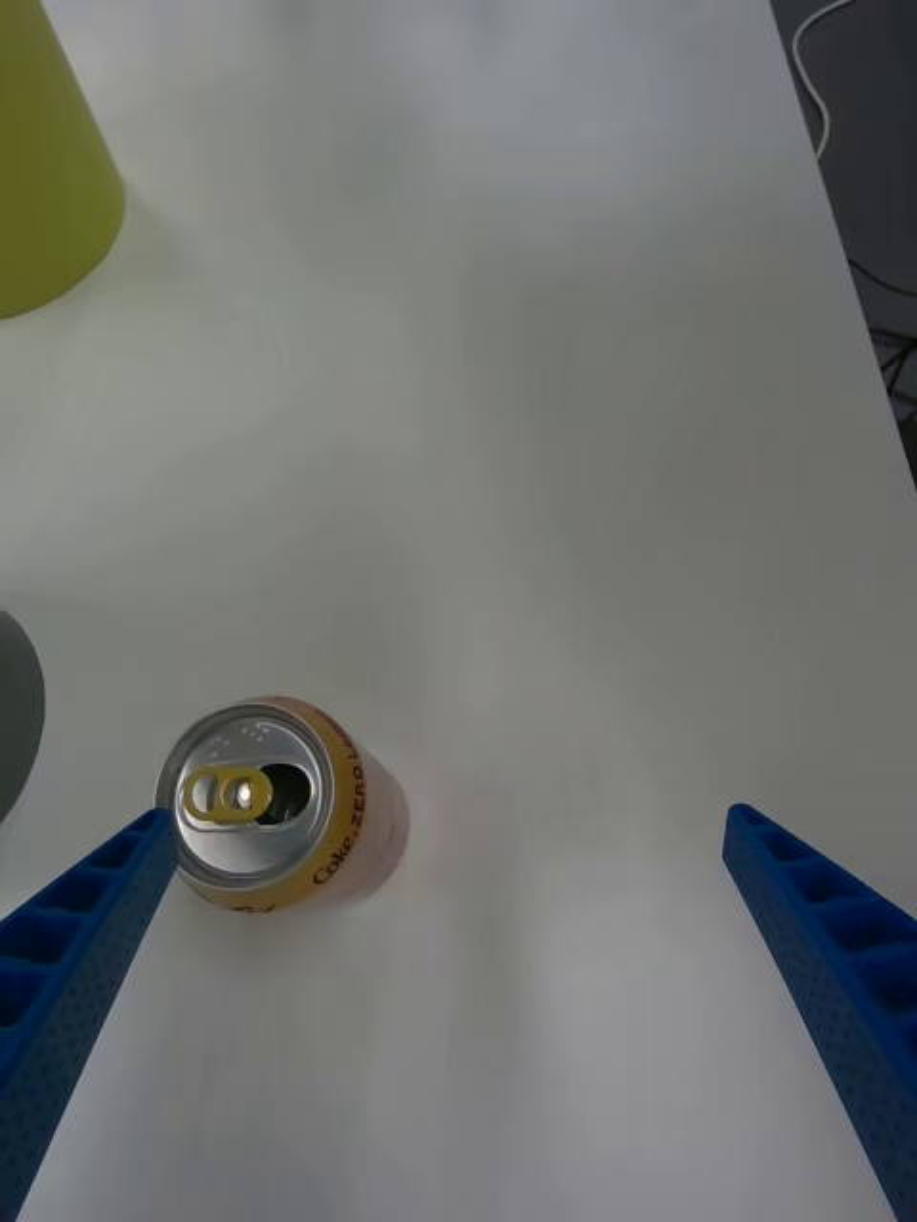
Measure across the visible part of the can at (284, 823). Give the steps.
Real size ≈ 6.1 cm
Edges: (266, 697), (296, 902)
Size in pixels = √((296 − 266)² + (902 − 697)²) = 207 px
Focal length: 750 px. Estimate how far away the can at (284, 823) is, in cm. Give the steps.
Depth = focal length × real size / size in pixels = 750 × 6.1 / 207 = 22.1 cm
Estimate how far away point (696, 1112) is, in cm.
28.4
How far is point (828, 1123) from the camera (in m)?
0.281
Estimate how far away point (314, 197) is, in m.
0.468
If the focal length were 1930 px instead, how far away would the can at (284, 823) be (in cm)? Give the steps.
Depth = focal length × real size / size in pixels = 1930 × 6.1 / 207 = 56.9 cm
